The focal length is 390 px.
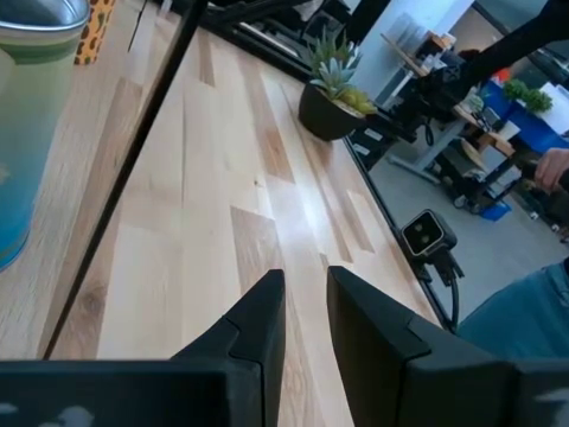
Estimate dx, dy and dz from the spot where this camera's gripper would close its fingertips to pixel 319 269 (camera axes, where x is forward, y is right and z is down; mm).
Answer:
(232, 25, 30)

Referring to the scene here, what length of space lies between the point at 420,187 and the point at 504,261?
2.879 feet

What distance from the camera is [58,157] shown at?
200 mm

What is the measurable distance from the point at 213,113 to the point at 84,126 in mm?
224

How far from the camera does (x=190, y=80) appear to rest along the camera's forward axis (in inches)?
18.39

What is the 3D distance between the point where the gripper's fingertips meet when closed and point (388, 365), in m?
0.05

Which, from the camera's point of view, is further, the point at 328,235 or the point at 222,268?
the point at 328,235

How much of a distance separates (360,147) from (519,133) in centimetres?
307.3

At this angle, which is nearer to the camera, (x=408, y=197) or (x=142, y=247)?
(x=142, y=247)

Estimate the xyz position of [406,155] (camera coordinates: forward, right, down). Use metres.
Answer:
(3.596, 1.119, -0.531)

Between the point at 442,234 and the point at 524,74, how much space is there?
168.22 inches

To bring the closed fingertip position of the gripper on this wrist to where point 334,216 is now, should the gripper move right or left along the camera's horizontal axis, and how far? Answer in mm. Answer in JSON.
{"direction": "right", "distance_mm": 50}

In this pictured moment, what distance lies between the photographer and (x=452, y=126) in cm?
348.1

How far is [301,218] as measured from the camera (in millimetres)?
386

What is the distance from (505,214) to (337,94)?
3.84m

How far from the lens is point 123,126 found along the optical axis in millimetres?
326

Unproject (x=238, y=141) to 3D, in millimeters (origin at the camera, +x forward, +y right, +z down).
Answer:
(424, -51, -79)

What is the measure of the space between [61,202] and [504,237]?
13.367 feet

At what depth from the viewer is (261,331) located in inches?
2.67

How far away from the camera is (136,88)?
38.3 cm

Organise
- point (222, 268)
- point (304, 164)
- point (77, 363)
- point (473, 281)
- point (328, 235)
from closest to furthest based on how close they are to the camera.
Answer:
1. point (77, 363)
2. point (222, 268)
3. point (328, 235)
4. point (304, 164)
5. point (473, 281)

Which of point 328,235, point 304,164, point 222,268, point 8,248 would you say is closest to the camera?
point 8,248

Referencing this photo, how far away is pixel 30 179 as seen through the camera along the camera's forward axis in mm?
124

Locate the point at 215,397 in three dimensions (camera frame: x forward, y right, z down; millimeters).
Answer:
(36, -7, 17)

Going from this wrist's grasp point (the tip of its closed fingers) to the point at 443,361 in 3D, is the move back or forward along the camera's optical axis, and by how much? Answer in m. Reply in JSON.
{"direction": "back", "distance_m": 0.051}

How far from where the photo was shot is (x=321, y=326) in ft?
0.95

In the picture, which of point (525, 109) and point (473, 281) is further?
point (525, 109)
